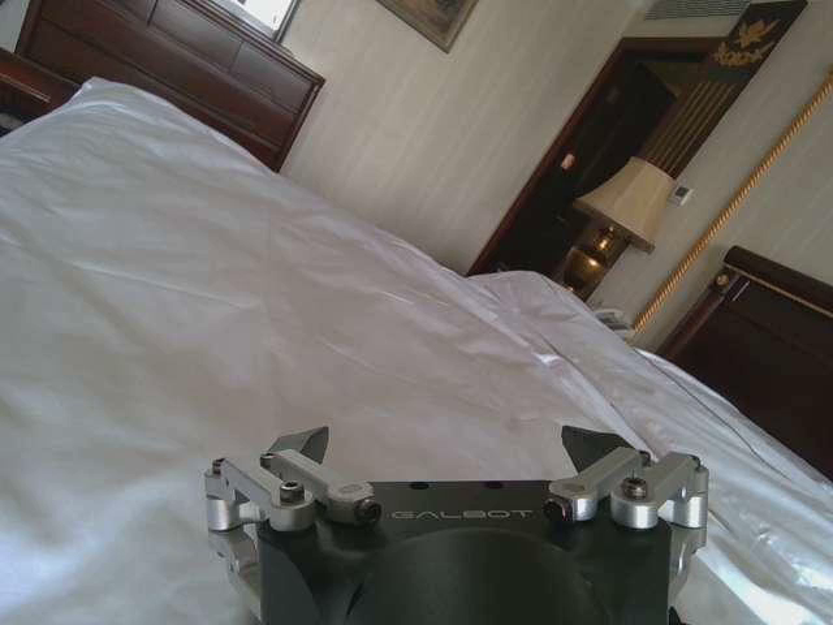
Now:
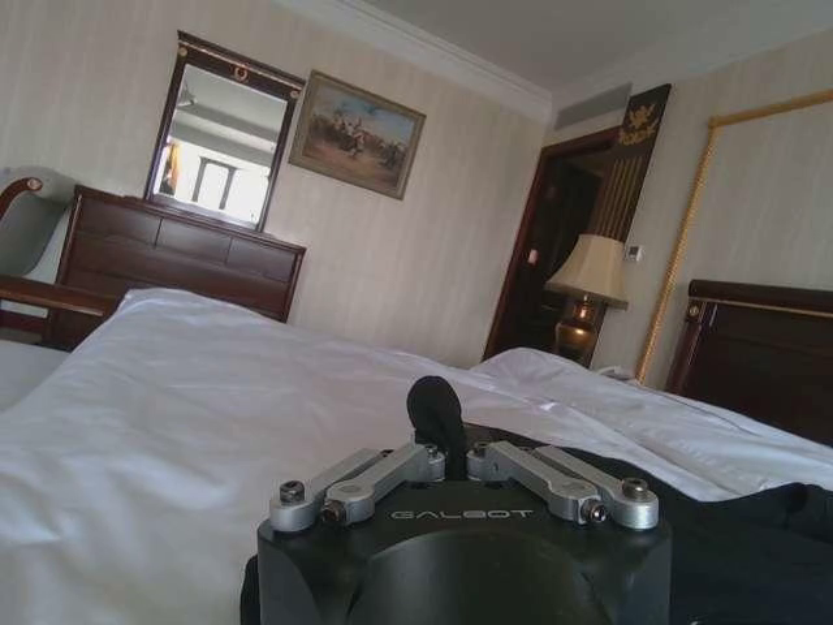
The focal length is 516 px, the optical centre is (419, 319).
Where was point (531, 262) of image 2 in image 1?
[564, 167]
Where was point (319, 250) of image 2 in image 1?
[339, 86]
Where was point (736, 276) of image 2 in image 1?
[782, 257]
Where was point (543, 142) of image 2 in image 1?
[625, 30]
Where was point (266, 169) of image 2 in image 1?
out of view
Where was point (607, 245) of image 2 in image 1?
[657, 178]
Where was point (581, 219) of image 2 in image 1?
[633, 135]
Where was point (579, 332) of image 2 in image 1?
[592, 263]
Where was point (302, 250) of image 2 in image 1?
[320, 81]
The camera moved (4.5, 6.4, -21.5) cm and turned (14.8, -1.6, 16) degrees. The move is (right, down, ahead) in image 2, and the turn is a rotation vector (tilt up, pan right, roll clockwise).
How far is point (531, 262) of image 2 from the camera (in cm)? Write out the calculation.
Same point in image 1: (564, 167)
Lens distortion: small
Without the rotation = (564, 167) rotated by (-14.8, 1.6, -16) degrees = (544, 268)
Parallax in x = 544 - 531 = 13 px
Pixels from centre = 544 - 419 = 125 px
Depth = (focal length · move right - pixels from centre · move ahead) / parallax = (516 · 4.5 - 125 · (-21.5)) / 13 = (2322 - (-2687.5)) / 13 = 5009.5 / 13 = 385.3 cm
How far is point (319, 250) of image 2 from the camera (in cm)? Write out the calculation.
Same point in image 1: (339, 86)
Lens distortion: small
Without the rotation = (339, 86) rotated by (-14.8, 1.6, -16) degrees = (320, 258)
Parallax in y = 258 - 250 = 8 px, too small to triangulate
Depth ≈ 343.4 cm
